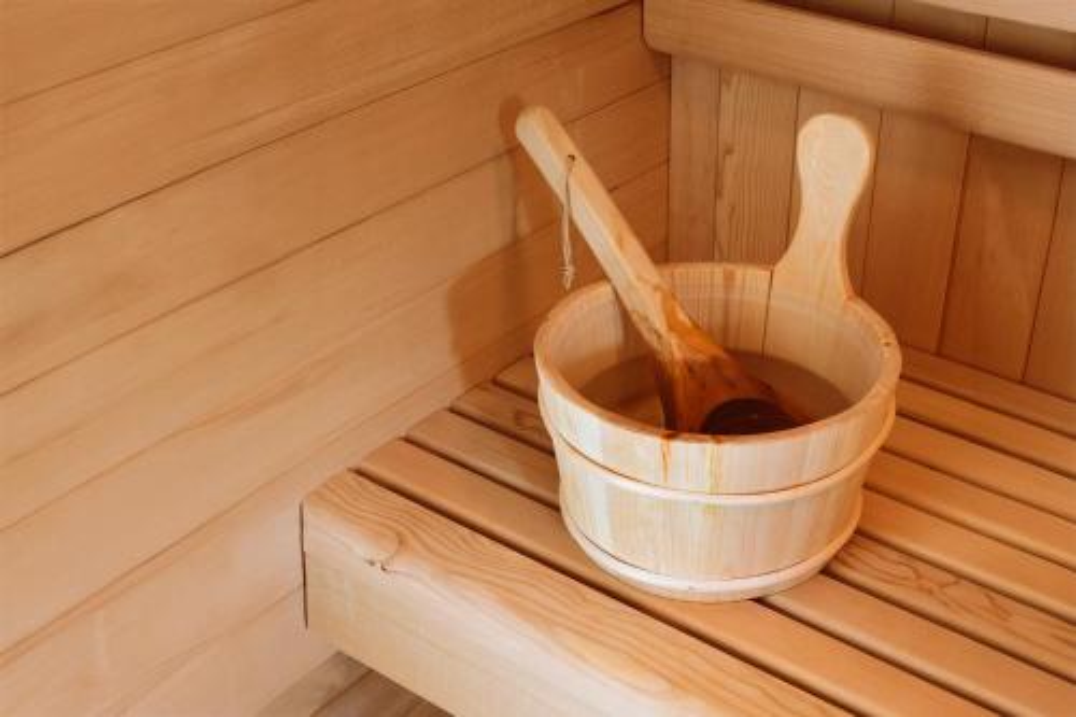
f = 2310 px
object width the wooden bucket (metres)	0.24
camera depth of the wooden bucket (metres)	1.47
